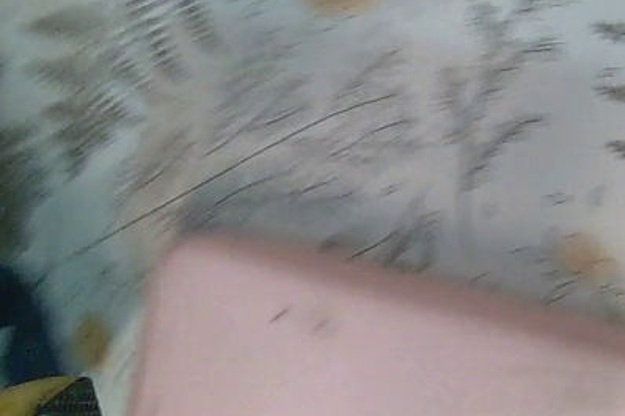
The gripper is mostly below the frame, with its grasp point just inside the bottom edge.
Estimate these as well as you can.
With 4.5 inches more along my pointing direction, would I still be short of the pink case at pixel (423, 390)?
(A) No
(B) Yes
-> (A) No
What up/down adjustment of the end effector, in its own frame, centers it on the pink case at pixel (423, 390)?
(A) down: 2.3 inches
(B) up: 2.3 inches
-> (A) down: 2.3 inches
